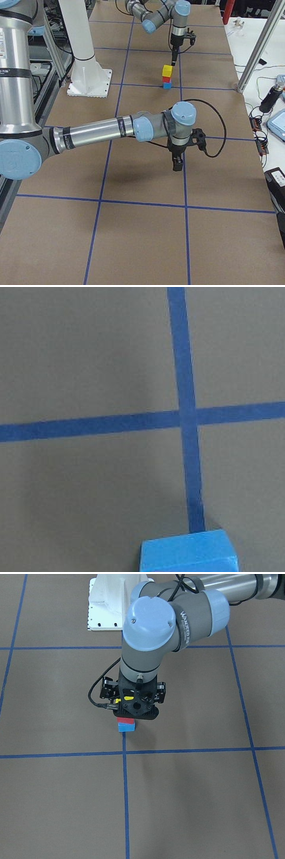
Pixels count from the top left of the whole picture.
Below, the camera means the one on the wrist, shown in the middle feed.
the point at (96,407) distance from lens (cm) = 28.0
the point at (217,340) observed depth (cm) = 27.6
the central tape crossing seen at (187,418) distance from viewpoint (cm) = 28.0
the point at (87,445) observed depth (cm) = 28.2
